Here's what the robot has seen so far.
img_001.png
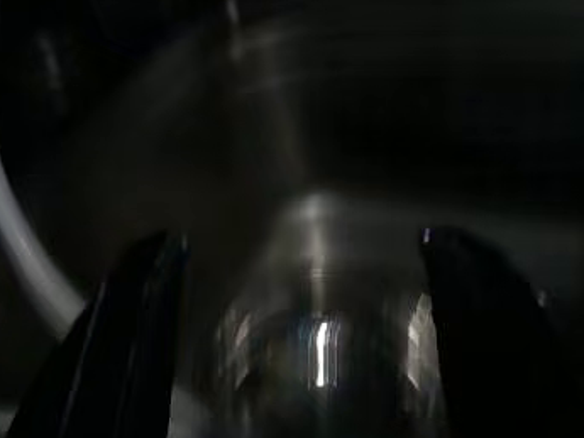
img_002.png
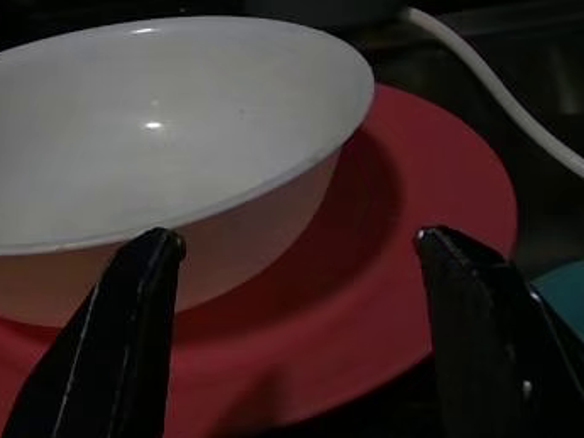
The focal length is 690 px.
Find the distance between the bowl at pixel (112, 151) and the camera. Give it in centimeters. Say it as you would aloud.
twenty-six centimetres
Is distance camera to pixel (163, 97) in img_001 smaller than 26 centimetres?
nope
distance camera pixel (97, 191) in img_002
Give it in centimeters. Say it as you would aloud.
twenty-five centimetres
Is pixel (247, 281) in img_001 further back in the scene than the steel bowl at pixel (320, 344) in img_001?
yep
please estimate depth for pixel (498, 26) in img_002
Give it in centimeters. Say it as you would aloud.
forty-eight centimetres
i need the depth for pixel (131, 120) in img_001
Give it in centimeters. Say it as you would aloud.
forty-eight centimetres
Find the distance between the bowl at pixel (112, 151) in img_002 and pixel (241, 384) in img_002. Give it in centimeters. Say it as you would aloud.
thirteen centimetres
